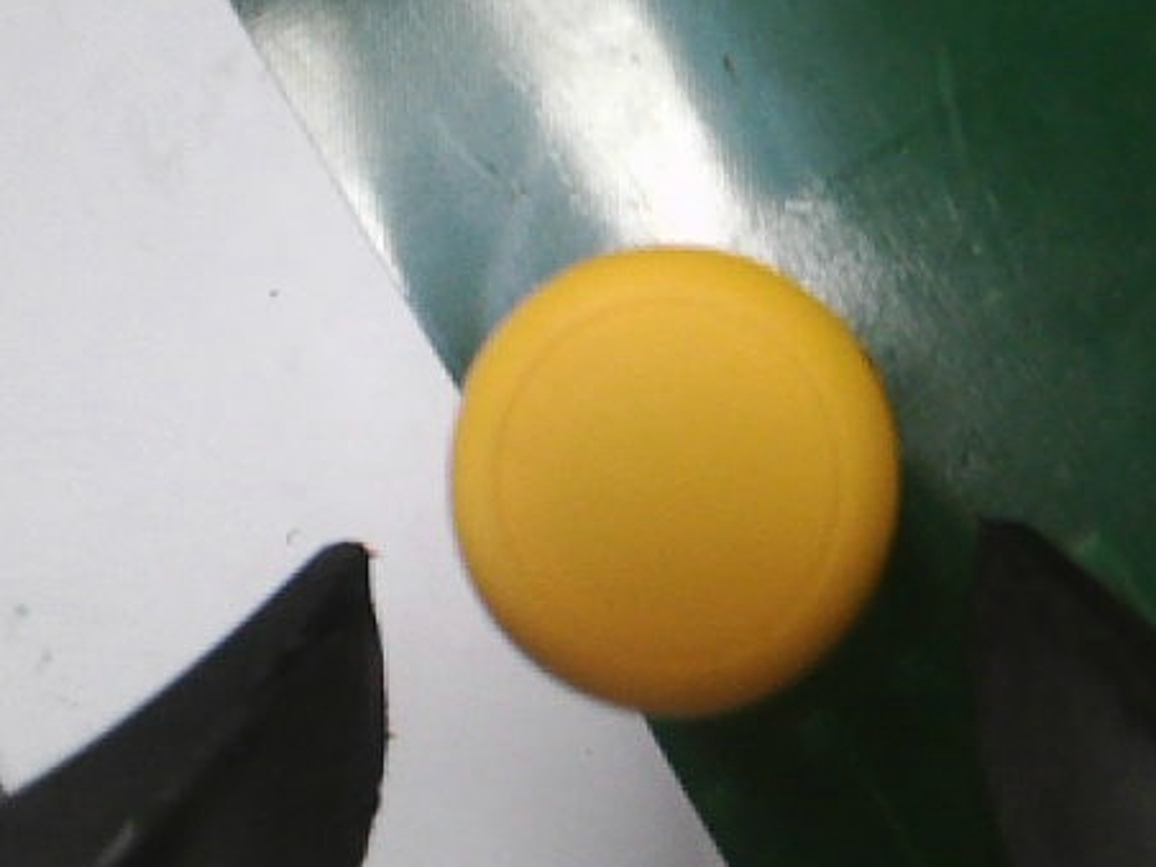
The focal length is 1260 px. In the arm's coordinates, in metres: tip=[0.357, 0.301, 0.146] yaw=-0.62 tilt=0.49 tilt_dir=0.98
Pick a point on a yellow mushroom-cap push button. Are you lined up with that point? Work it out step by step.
Yellow mushroom-cap push button: at (676, 474)
Spot straight below the gripper: (698, 633)
Error right in the image ≈ -0.001 m
Error up in the image ≈ 0.014 m
Image right, in the arm's axes = (cos(yaw), sin(yaw)) = (cos(-0.62), sin(-0.62)) = (0.814, -0.581)
Image up, in the arm's axes = (-sin(yaw), cos(yaw)) = (0.581, 0.814)
Move = error right × image right + error up × image up = -0.001 × (0.814, -0.581) + 0.014 × (0.581, 0.814) = (0.007, 0.012) m
Target = tip + move = (0.357, 0.301) + (0.007, 0.012) = (0.364, 0.313) m
Length of the move = √(0.007² + 0.012²) = 0.014 m
Lined up (within 0.02 m)? 0.014 < 0.02, so yes
